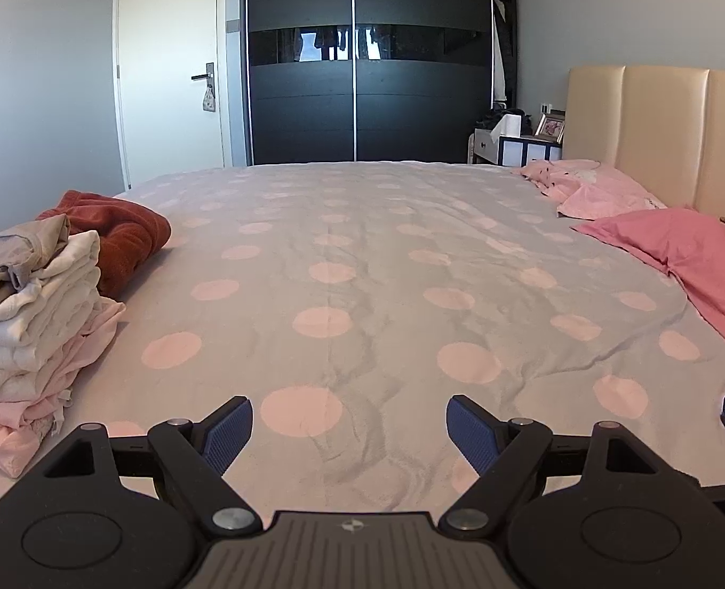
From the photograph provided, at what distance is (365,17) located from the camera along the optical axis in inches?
83.59

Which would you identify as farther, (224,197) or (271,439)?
(224,197)

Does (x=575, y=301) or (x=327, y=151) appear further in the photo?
(x=327, y=151)

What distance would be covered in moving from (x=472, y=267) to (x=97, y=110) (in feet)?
8.84

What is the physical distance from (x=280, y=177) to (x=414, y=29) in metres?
1.67

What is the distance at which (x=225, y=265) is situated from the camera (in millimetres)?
638

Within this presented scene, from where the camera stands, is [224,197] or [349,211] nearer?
[349,211]

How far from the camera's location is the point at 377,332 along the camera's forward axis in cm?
46.6

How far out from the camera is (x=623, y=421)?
1.034ft

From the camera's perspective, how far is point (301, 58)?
2.27 m

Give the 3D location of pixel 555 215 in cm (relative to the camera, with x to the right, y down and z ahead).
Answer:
(53.1, -21.8, 98.9)

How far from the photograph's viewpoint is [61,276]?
1.054 ft

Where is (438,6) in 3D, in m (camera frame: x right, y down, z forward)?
(0.512, -1.893, 2.080)

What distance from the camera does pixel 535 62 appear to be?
6.611 ft

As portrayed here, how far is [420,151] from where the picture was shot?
2.54 meters

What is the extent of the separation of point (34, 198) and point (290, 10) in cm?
193.5

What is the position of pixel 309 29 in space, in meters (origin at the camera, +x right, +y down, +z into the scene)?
(-0.331, -1.733, 2.167)

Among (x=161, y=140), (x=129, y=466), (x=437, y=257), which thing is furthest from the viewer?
(x=161, y=140)

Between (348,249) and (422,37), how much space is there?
222.5 centimetres

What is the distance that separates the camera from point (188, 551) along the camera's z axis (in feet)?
0.15

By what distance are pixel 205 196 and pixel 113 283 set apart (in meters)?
0.72

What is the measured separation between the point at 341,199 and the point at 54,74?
2083 mm

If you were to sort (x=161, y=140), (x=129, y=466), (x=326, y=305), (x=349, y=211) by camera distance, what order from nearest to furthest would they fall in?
(x=129, y=466)
(x=326, y=305)
(x=349, y=211)
(x=161, y=140)
